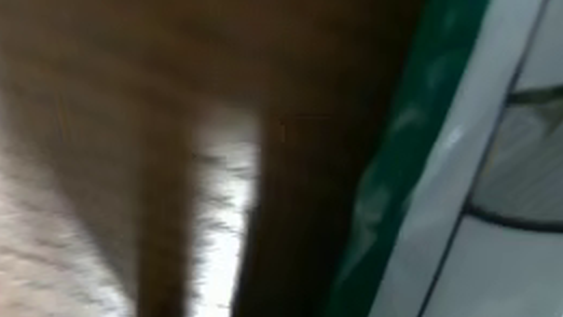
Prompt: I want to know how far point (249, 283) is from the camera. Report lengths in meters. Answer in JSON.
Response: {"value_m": 0.09}

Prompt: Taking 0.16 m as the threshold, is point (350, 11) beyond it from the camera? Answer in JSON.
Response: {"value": false}

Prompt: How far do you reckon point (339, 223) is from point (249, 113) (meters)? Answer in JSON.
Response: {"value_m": 0.02}

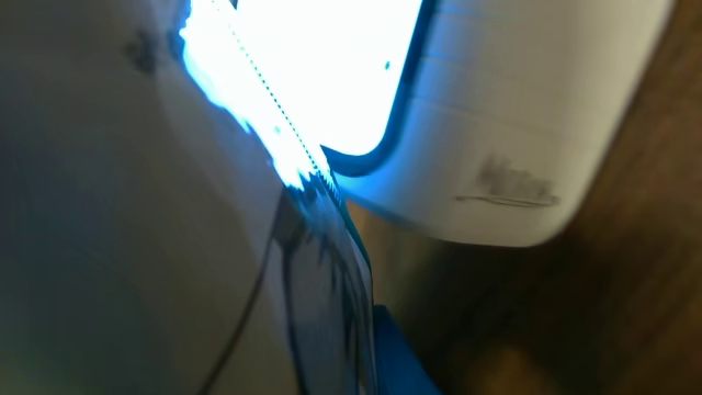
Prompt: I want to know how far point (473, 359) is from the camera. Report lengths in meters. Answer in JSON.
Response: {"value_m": 0.15}

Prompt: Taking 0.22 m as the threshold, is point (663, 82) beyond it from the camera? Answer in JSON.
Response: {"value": false}

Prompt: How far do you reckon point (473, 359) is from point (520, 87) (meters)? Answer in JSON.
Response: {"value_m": 0.11}

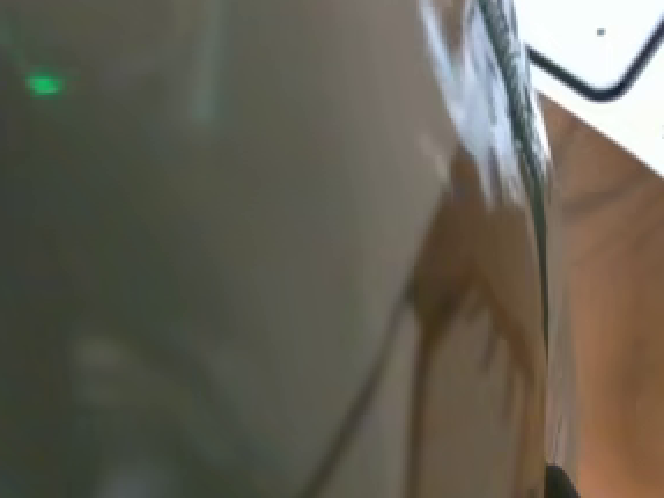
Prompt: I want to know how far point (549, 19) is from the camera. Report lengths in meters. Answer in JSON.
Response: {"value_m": 0.34}

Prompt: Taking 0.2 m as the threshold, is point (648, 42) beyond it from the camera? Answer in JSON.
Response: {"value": true}

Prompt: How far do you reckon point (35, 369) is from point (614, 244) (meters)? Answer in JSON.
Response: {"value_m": 0.36}

